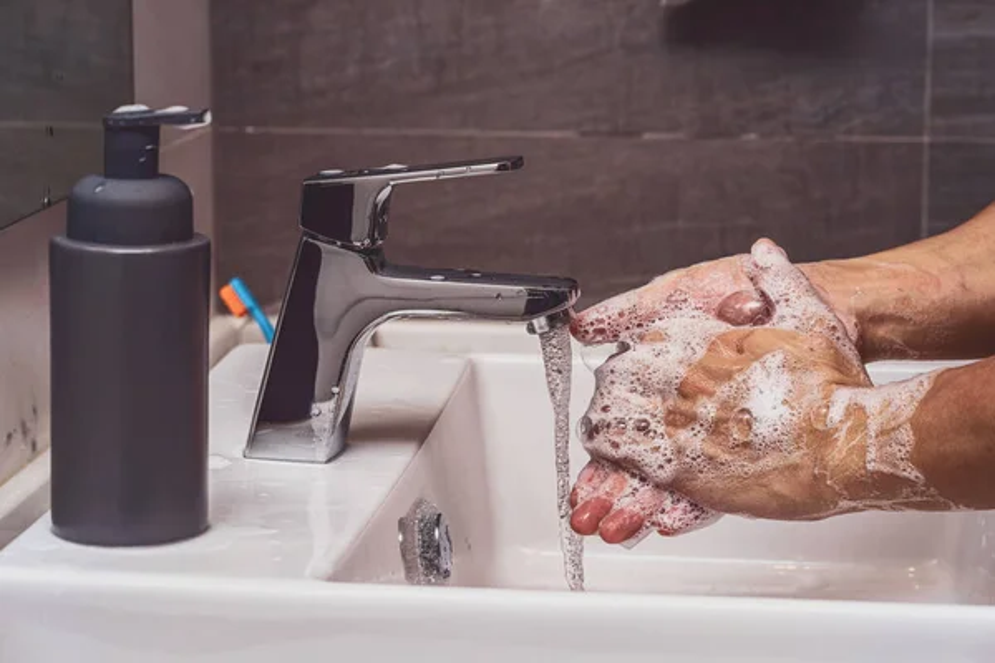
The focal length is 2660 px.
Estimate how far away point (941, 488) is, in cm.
107.3
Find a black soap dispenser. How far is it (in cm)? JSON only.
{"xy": [130, 348], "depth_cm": 104.3}
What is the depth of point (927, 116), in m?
1.531
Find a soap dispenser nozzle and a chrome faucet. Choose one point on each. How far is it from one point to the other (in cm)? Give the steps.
Soap dispenser nozzle: at (141, 138), depth ≈ 104.6 cm
Chrome faucet: at (362, 304), depth ≈ 120.8 cm
Gap in the image plane ≈ 10.1 cm
Depth gap = 120.8 - 104.6 = 16.2 cm
Straight-line distance = sqrt(gap in the image plane^2 + depth gap^2) = sqrt(10.1^2 + 16.2^2) = 19.1 cm
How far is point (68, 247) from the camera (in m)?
1.044
